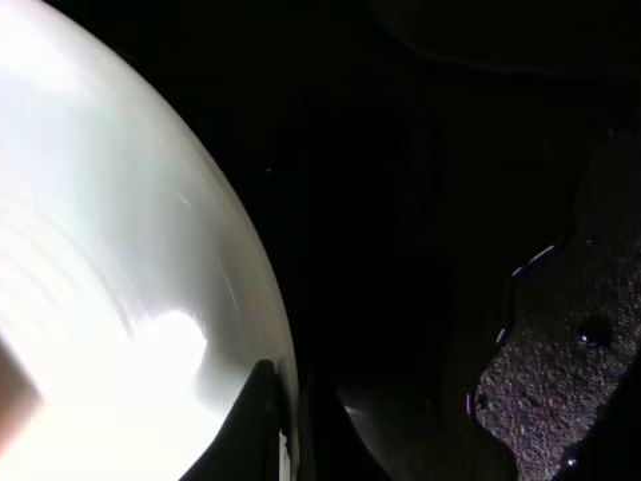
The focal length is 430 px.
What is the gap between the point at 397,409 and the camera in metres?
0.103

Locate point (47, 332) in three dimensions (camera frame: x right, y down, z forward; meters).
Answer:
(-0.068, 0.023, 0.101)

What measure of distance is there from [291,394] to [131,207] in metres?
0.054

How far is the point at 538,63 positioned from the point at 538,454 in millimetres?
86

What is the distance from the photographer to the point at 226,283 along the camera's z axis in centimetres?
9.7

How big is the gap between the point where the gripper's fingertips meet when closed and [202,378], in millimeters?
22

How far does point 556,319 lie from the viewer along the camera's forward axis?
97mm

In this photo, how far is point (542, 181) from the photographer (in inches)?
3.60

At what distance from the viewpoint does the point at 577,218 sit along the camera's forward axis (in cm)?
9.3

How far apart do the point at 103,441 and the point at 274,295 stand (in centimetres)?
6.1

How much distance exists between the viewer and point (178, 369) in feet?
0.335

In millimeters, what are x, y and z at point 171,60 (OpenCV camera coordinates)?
(-31, -38, 88)

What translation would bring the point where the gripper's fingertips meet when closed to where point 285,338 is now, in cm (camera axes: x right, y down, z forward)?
(0.0, -1.2, 0.4)

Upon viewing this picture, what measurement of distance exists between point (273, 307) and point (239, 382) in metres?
0.021

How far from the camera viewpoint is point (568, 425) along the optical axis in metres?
0.103

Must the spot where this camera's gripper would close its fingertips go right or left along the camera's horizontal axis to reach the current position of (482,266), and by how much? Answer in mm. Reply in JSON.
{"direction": "right", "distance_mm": 43}

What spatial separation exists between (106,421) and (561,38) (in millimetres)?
133

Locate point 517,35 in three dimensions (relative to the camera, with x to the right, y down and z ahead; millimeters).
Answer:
(38, -39, 86)

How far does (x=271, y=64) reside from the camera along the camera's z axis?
0.290 ft

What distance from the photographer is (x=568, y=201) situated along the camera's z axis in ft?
0.302

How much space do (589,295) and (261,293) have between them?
70 mm
